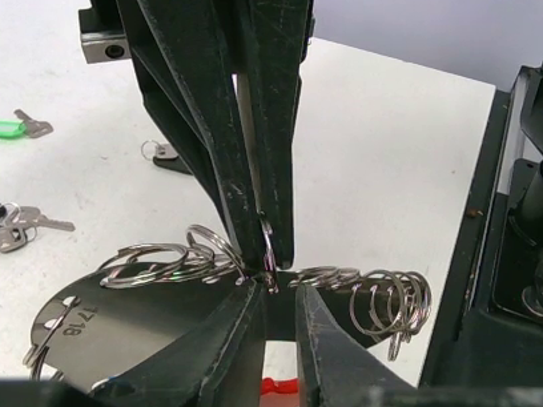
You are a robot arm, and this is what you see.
depth of the spot at pixel x=527, y=198 ... 41 cm
sensor-to-spot at pixel x=369, y=291 distance ... 17 cm
camera-to-spot at pixel x=230, y=1 distance ... 14 cm
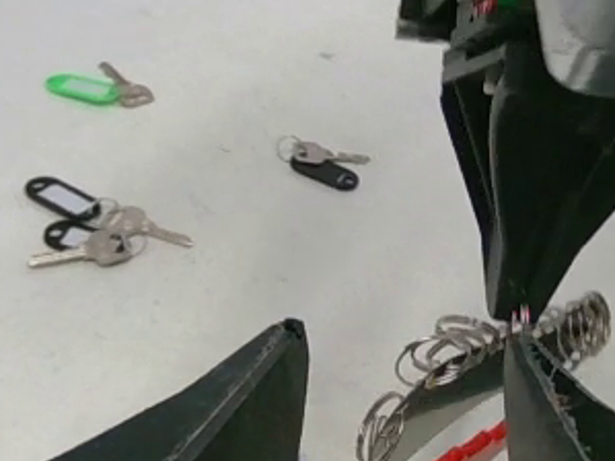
depth of the spot at pixel x=385, y=274 ... 49 cm
sensor-to-spot at pixel x=85, y=334 distance ... 44 cm
camera-to-spot at pixel x=583, y=215 distance ... 21 cm
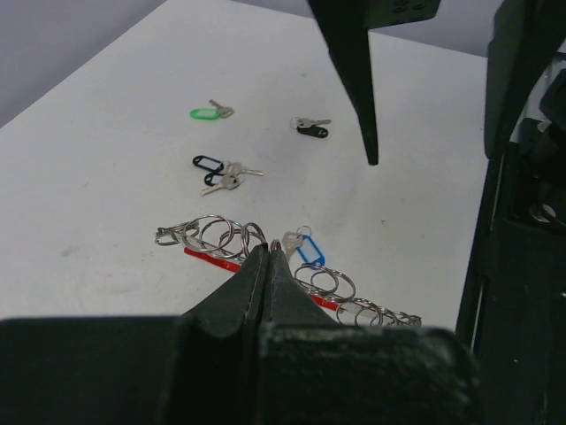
depth of the spot at pixel x=274, y=26 ... 69 cm
sensor-to-spot at pixel x=217, y=140 distance ... 52 cm
camera-to-spot at pixel x=48, y=110 distance ... 56 cm
